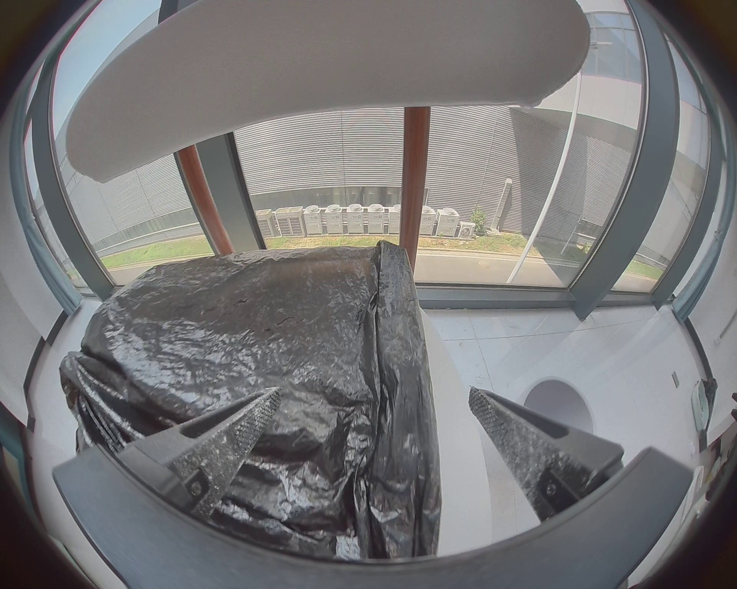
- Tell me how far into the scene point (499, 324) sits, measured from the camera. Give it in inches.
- It's 27.3 in away.
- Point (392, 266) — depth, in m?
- 0.199 m or so.
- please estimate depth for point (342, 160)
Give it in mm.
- About 464 mm from the camera.
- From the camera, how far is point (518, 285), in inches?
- Point (518, 285) sits about 29.9 in away.
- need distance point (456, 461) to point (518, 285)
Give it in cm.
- 90.9 cm or so.
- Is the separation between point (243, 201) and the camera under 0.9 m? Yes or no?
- yes
